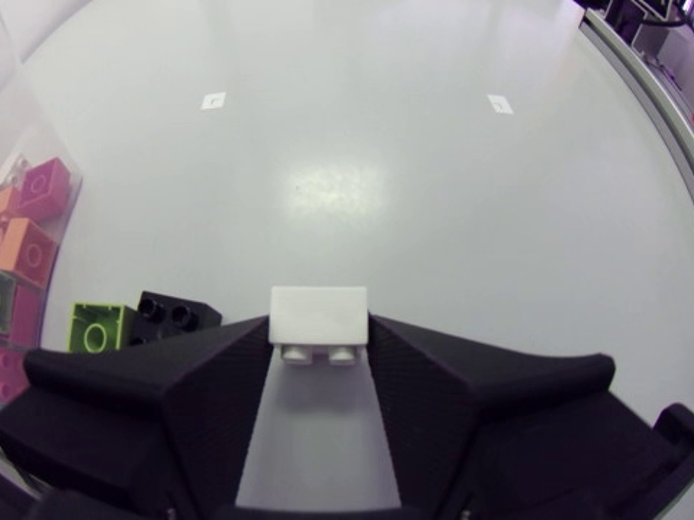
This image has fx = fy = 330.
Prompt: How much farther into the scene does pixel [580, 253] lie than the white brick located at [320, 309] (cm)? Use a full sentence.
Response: The difference in camera distance, pixel [580, 253] minus the white brick located at [320, 309], is 5 cm.

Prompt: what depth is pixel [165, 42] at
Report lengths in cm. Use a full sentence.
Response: The estimated depth of pixel [165, 42] from the camera is 23 cm.

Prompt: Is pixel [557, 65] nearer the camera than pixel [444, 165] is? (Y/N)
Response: N

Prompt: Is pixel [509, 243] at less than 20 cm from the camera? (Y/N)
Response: Y

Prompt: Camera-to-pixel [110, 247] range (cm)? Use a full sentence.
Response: The range from the camera to pixel [110, 247] is 14 cm.

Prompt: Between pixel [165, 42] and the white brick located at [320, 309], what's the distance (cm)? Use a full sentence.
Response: The direct distance between pixel [165, 42] and the white brick located at [320, 309] works out to 30 cm.

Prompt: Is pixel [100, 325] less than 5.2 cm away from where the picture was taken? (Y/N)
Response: N

